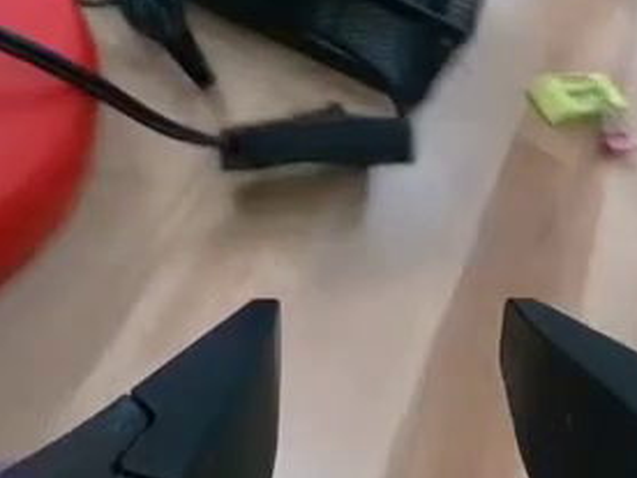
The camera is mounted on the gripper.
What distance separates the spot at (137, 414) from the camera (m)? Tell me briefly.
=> In this image, the depth of the spot at (137, 414) is roughly 0.071 m.
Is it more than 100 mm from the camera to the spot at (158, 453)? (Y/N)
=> N
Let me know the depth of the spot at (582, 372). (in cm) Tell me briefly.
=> Measured from the camera, the spot at (582, 372) is 8.1 cm away.
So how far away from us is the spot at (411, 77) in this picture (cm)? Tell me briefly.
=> Looking through the camera, the spot at (411, 77) is about 27.3 cm away.
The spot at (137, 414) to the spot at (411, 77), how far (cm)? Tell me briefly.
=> Taking depth into account, the spot at (137, 414) and the spot at (411, 77) are 22.2 cm apart.
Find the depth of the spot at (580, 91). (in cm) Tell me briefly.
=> In camera coordinates, the spot at (580, 91) has a depth of 32.4 cm.
